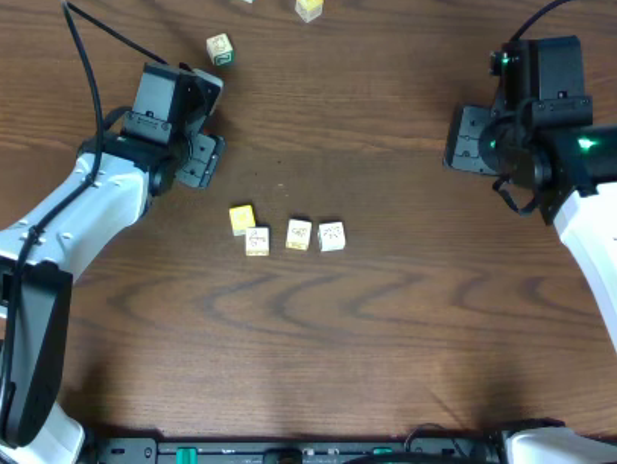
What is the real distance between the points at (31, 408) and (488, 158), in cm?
46.3
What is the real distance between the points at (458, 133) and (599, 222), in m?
0.225
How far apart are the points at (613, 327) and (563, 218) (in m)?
0.085
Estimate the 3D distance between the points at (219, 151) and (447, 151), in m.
0.272
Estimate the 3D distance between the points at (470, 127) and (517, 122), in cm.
6.0
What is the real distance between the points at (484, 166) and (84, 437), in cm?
48.3
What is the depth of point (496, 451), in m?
0.706
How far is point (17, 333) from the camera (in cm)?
45.2
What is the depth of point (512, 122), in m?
0.643
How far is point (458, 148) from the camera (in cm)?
69.3
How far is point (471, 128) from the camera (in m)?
0.690
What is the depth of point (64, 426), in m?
0.650
